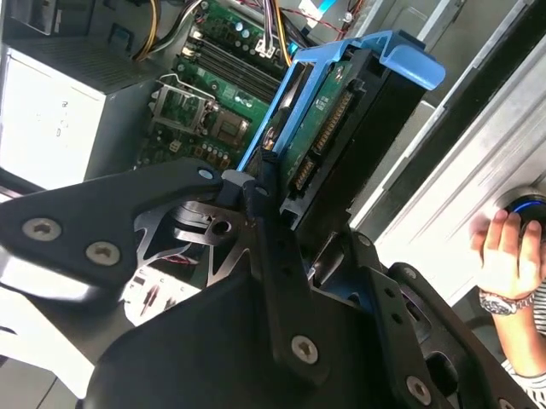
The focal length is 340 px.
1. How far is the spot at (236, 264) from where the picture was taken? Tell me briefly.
Roughly 9.6 cm.
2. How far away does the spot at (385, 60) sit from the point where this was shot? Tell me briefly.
Close to 9.8 cm.
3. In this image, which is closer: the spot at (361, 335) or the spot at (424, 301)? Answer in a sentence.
The nearer one is the spot at (361, 335).
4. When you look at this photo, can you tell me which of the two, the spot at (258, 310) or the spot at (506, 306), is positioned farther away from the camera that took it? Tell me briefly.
Probably the spot at (506, 306).
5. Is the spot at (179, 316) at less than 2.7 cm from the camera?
No.
